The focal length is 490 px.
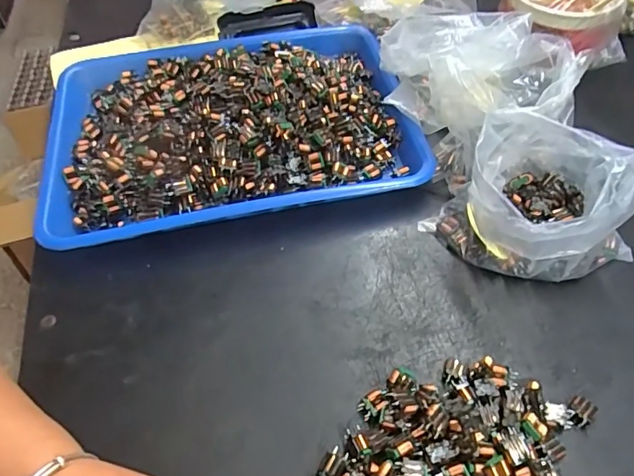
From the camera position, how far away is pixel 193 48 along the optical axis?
0.533m

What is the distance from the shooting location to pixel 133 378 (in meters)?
0.350

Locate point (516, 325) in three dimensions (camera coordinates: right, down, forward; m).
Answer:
(0.149, 0.065, 0.355)

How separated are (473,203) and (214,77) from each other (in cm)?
27.8

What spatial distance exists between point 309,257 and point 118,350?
160 mm

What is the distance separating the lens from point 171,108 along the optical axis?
46.2 cm

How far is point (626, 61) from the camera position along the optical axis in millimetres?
508

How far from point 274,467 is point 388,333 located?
12.1 centimetres

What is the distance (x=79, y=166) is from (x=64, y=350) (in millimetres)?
166

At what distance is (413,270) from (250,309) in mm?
132

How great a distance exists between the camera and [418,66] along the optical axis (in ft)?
1.405

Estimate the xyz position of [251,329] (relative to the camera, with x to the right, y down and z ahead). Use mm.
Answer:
(-49, 68, 367)

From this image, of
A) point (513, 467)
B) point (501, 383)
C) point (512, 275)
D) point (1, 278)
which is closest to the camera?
point (513, 467)

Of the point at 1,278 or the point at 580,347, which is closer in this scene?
the point at 580,347

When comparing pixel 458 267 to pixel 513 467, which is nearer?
pixel 513 467

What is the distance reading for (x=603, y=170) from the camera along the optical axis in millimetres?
320

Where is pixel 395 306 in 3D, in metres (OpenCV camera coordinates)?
(0.061, 0.053, 0.372)

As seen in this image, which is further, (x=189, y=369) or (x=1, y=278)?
(x=1, y=278)

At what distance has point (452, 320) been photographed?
0.361 m

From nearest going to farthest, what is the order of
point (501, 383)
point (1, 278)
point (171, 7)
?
point (501, 383) < point (171, 7) < point (1, 278)

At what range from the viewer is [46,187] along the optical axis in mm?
428

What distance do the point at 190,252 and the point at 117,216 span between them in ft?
0.233

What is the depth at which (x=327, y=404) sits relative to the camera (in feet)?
1.075
